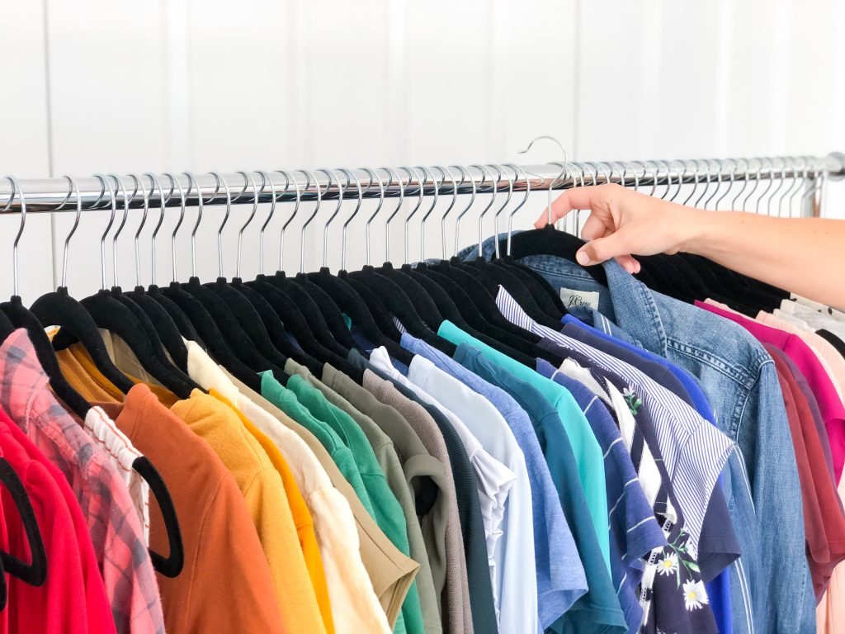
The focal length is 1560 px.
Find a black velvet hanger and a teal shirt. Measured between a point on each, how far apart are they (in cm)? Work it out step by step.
Black velvet hanger: at (133, 338), depth ≈ 152.7 cm
Teal shirt: at (571, 426), depth ≈ 159.8 cm
Difference across the image ≈ 44.4 cm
Depth difference = 159.8 − 152.7 = 7.1 cm
Distance = √(difference across the image² + depth difference²) = √(44.4² + 7.1²) = 45.0 cm
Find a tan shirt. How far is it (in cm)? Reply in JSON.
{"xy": [371, 535], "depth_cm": 141.3}
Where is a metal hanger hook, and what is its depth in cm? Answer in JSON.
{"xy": [20, 230], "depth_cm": 152.0}
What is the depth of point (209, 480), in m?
1.349
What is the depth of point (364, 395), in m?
1.525
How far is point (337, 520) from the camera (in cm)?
139.2
